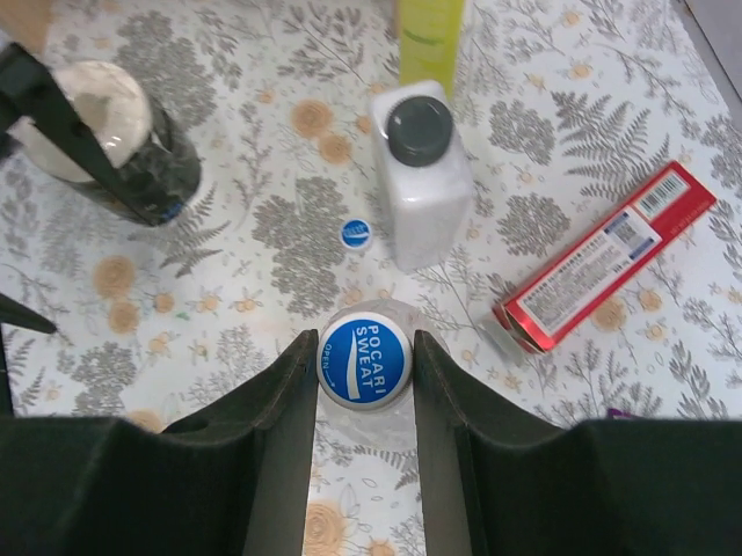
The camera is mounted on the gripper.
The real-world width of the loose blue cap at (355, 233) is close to 3 cm.
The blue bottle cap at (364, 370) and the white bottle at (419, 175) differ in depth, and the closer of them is the blue bottle cap.
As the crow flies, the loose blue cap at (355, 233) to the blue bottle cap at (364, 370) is 27 cm.
